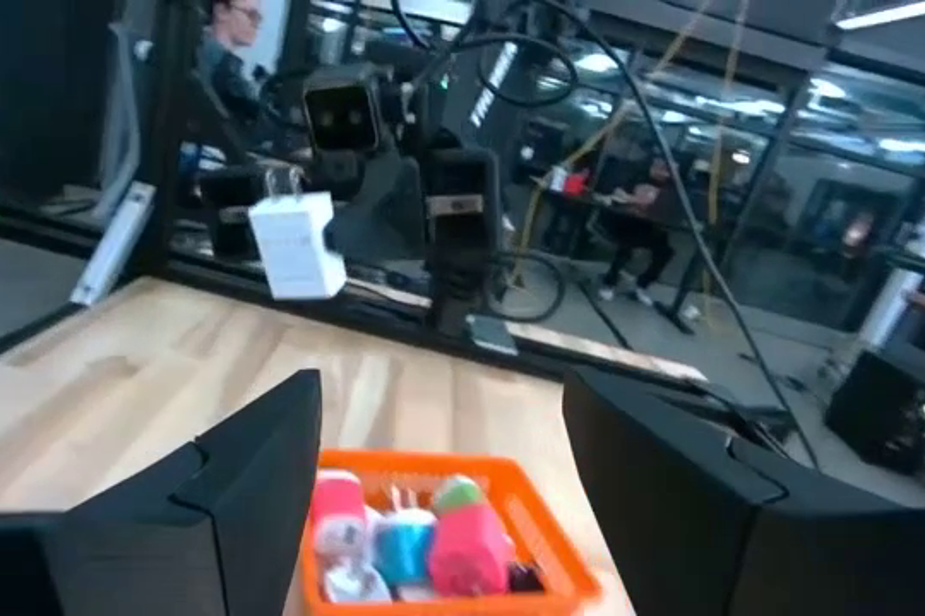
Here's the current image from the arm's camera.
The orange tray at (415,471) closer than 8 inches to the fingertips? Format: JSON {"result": false}
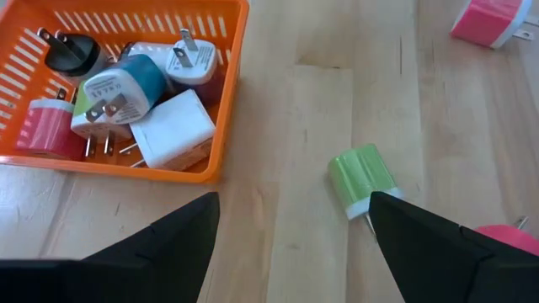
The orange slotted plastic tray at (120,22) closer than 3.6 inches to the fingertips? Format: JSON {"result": false}
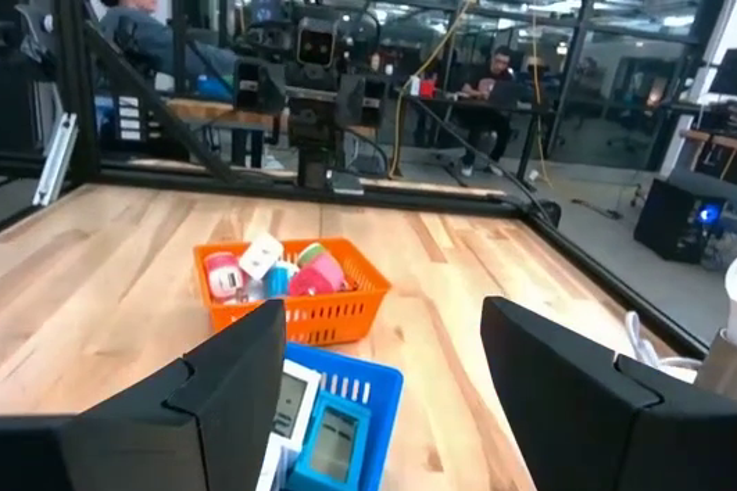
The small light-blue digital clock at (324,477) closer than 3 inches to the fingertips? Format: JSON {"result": false}
